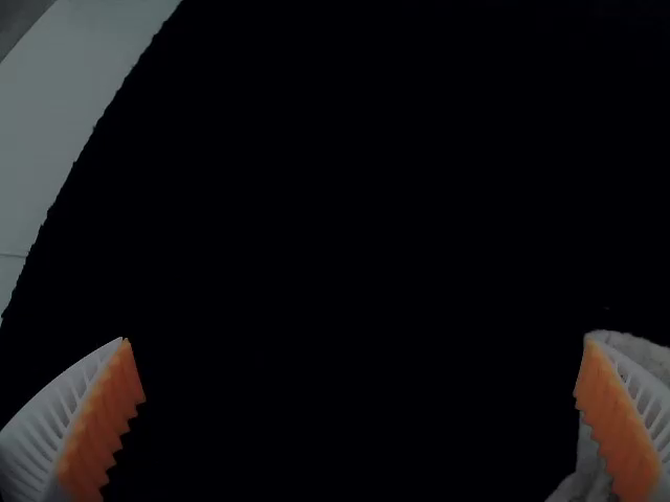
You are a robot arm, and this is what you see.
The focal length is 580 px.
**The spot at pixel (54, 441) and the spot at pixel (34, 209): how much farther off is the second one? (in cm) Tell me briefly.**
Approximately 24.5 centimetres.

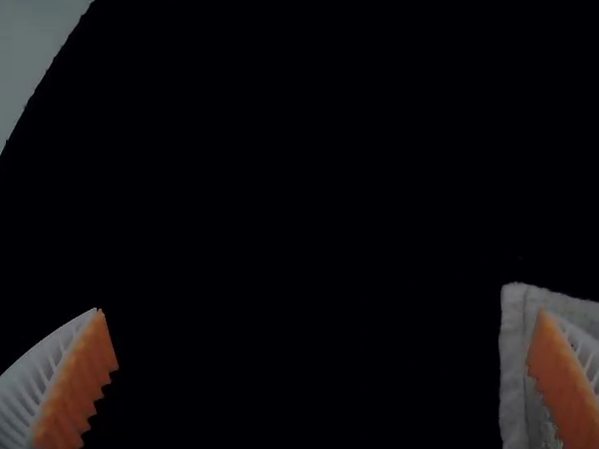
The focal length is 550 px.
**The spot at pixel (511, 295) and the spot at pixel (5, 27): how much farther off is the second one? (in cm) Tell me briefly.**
Approximately 21.2 centimetres.

